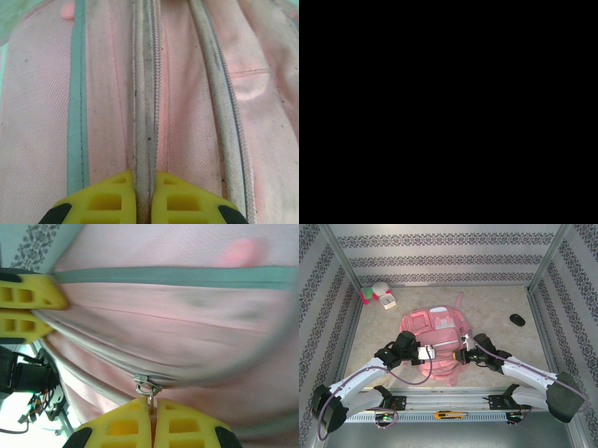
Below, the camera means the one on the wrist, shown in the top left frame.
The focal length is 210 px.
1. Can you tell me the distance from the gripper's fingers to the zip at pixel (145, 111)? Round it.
0.03 meters
